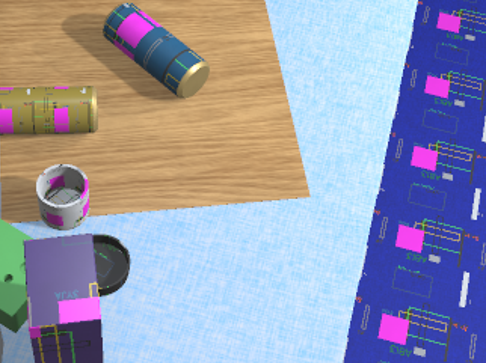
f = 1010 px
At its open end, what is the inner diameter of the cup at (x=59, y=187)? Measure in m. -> approximately 0.048 meters
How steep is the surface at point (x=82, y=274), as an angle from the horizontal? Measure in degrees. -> approximately 0 degrees
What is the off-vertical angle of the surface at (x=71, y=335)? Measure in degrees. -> approximately 0 degrees
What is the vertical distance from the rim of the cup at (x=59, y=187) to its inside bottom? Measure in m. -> approximately 0.042 meters
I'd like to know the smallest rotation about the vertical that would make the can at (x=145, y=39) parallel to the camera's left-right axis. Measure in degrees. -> approximately 43 degrees
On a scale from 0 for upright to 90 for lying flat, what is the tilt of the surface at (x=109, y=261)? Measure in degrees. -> approximately 90 degrees
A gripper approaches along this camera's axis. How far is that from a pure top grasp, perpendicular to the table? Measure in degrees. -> approximately 34 degrees
